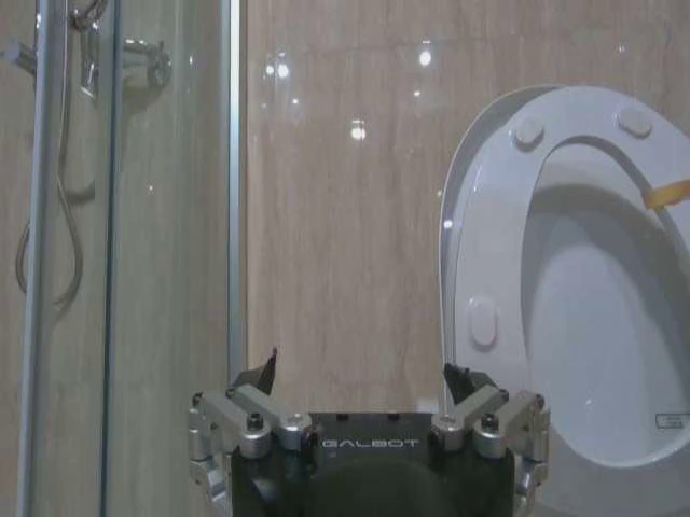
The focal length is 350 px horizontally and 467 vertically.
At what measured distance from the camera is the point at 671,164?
44.0 cm

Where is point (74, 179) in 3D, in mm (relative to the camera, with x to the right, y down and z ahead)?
(-336, -78, 427)

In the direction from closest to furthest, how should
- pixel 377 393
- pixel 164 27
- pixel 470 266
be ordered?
pixel 470 266 → pixel 164 27 → pixel 377 393

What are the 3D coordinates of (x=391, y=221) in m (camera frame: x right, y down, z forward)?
(0.098, -0.075, 0.824)

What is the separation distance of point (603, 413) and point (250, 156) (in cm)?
79.4

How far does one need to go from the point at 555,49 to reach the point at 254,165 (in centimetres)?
75.8

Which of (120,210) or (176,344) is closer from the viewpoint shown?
(120,210)

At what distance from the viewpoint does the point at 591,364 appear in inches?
19.32

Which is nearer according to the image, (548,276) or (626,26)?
(548,276)

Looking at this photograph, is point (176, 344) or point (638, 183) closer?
point (638, 183)

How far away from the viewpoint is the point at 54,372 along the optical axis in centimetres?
41.0

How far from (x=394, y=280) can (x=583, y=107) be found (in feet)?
1.435

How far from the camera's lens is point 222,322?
0.803m

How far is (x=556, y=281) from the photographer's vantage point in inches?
20.42

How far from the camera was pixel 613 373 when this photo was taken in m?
0.484

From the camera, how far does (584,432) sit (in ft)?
1.557

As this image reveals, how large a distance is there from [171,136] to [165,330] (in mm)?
265

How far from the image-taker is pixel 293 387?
0.790 m

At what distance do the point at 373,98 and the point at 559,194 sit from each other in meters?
0.482

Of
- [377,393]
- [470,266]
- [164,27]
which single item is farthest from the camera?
[377,393]

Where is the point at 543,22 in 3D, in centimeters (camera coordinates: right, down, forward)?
(47.2, -44.2, 85.2)

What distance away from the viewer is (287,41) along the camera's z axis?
2.964 ft

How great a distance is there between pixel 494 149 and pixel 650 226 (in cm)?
22.3
